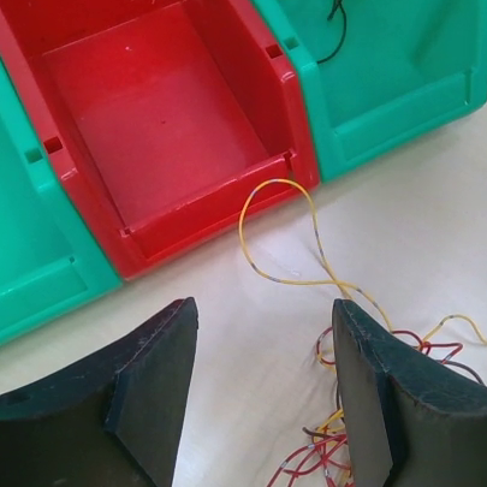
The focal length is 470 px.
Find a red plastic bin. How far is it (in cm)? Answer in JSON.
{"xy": [156, 85], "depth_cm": 30.3}
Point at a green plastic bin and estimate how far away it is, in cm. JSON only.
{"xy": [408, 71], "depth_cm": 31.9}
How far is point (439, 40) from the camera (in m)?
0.287
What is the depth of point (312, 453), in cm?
25.7
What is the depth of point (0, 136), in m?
0.285
